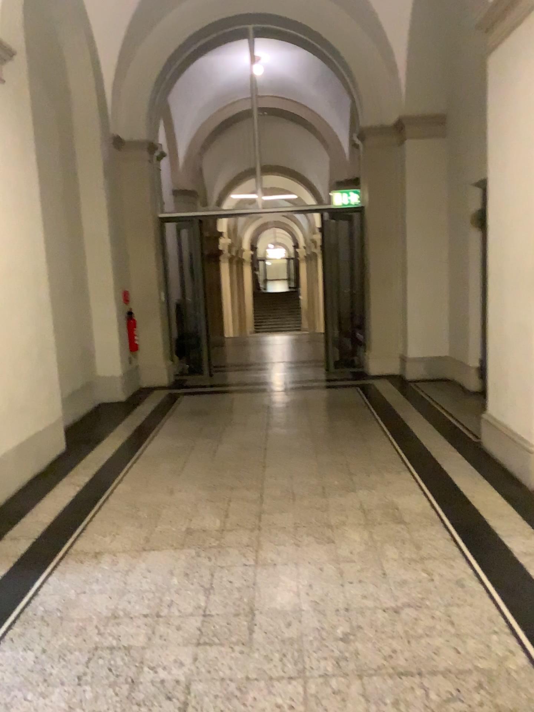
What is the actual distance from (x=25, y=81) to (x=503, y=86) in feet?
11.1

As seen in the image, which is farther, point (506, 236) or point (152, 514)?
point (506, 236)

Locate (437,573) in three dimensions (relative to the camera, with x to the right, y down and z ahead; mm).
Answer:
(772, 1004, 2703)

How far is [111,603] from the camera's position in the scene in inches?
102

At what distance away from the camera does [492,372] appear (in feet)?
13.7

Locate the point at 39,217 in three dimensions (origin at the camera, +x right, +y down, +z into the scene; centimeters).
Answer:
(-178, -106, 458)

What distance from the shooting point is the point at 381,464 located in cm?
418

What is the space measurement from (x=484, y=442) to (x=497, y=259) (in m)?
1.32

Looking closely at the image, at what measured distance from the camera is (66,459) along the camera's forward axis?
181 inches

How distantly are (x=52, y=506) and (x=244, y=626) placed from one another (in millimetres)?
1848

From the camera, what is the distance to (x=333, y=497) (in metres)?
3.63

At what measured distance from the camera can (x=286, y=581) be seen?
2.69 metres

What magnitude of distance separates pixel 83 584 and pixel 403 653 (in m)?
1.48

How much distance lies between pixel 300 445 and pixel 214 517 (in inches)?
56.3

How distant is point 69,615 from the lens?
8.24 ft

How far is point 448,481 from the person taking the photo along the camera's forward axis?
378 cm

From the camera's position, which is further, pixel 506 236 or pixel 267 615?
pixel 506 236

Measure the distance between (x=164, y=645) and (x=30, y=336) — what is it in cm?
285

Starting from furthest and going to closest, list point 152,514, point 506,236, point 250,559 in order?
point 506,236 > point 152,514 > point 250,559

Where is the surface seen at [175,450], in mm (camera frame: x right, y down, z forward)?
(-737, 767, 4680)

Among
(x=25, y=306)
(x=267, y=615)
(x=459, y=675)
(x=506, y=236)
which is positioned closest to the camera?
(x=459, y=675)

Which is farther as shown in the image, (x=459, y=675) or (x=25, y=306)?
(x=25, y=306)

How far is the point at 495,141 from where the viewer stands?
398cm
